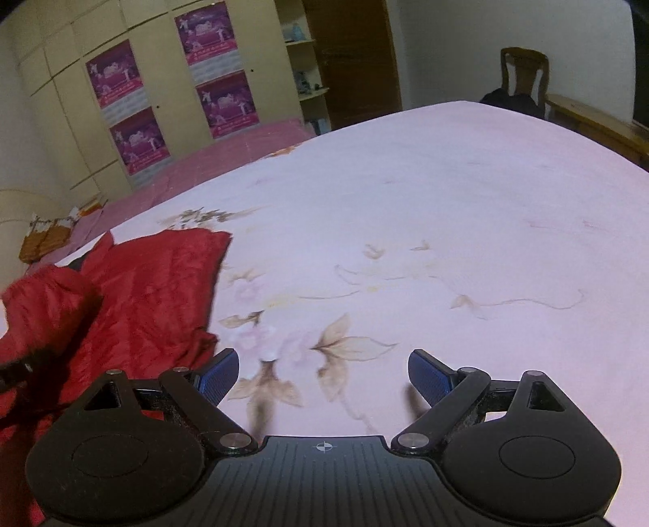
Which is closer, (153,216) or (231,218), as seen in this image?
(231,218)

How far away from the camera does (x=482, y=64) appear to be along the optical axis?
4.968 feet

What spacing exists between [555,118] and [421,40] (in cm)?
148.8

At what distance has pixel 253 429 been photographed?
0.175 meters

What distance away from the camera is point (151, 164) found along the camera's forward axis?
1879 millimetres

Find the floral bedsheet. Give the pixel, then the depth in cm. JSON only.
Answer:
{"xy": [446, 202], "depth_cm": 31.3}

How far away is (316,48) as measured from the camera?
6.659 ft

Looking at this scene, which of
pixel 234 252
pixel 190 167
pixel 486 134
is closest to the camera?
pixel 234 252

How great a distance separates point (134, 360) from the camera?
0.210 meters

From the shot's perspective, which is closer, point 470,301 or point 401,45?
point 470,301

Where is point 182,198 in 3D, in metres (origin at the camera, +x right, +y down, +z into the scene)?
(-0.261, -0.148, 0.488)

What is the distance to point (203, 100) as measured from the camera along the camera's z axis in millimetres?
1747

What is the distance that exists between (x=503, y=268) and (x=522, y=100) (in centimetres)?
181.3

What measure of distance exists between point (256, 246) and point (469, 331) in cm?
22.6

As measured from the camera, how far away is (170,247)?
334 mm

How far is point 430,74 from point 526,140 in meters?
2.346

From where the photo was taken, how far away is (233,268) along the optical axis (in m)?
0.295

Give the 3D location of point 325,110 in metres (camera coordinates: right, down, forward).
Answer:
(-0.022, -1.538, 2.440)
